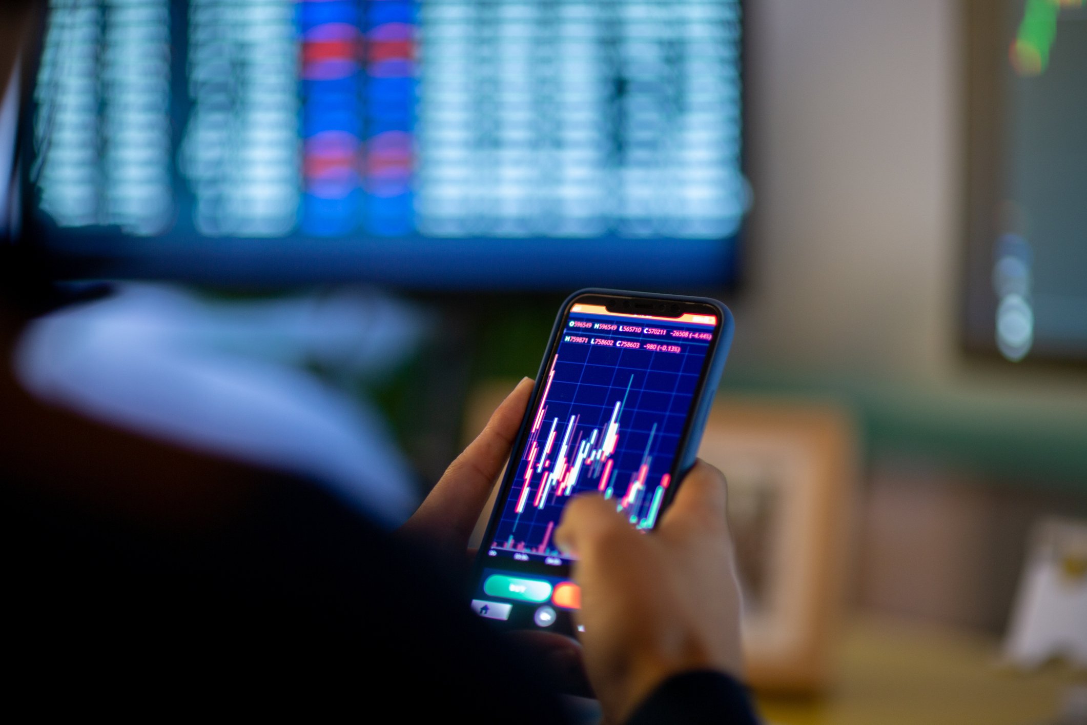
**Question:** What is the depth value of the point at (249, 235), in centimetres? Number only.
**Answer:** 126.6

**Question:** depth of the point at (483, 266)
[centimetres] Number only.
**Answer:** 123.0

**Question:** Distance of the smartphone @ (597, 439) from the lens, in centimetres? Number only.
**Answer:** 68.3

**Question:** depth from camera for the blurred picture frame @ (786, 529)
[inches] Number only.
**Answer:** 41.9

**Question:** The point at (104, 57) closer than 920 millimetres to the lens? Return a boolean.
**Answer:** false

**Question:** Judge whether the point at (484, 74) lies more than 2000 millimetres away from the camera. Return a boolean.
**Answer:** false

